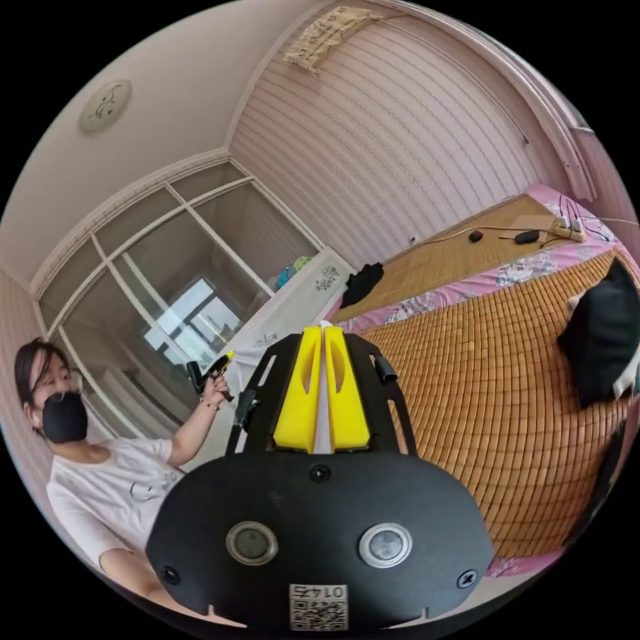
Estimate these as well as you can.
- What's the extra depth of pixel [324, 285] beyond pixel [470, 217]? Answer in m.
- 0.94 m.
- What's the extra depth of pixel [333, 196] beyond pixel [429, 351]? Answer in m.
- 1.00 m.
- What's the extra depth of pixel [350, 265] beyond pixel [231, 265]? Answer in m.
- 0.57 m.
